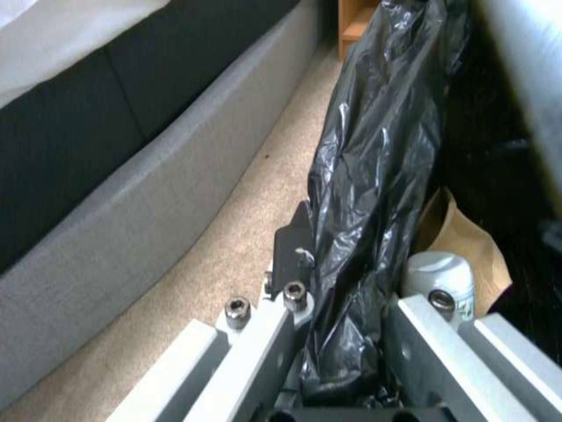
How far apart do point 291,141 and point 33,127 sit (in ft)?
1.73

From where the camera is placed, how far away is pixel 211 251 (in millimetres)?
582

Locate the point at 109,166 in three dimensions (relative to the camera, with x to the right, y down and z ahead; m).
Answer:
(-0.263, -0.056, 0.432)

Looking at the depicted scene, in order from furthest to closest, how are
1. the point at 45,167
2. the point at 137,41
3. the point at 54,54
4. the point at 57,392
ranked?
the point at 57,392 → the point at 137,41 → the point at 45,167 → the point at 54,54

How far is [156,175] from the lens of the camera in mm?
471

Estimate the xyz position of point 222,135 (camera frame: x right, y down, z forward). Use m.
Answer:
(-0.119, -0.122, 0.583)

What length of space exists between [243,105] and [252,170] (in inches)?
5.04

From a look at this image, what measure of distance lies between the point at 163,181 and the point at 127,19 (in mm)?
188

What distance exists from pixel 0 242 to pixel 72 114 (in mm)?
145

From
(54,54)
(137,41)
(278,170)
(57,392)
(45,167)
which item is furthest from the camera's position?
(278,170)

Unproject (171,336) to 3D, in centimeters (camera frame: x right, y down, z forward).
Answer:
(-18.8, 15.6, 48.6)

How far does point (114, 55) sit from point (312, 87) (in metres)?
0.60

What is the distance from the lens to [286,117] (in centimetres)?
81.2

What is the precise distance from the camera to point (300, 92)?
87.2 centimetres

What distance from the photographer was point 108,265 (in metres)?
0.47

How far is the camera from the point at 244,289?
51.5cm

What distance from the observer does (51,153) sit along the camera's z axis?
36.2 cm

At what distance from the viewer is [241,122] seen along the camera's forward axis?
2.083 ft

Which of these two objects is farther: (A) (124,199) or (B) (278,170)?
(B) (278,170)

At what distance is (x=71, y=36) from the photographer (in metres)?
0.33

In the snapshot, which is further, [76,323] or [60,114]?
[76,323]

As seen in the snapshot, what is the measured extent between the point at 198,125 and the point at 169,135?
5.4 centimetres

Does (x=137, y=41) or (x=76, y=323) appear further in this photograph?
(x=76, y=323)
